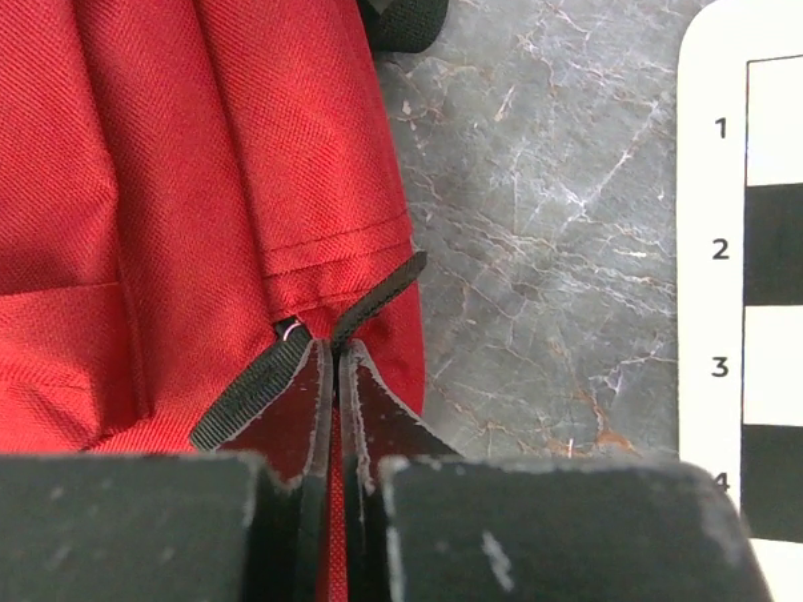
- If you read the photo like a line of English text, does the black-and-white chequered board at (802, 245) come after or before the middle?
= after
- With x growing to the right, is centre_x minus the black-and-white chequered board at (802, 245)'s x less than zero?
= yes
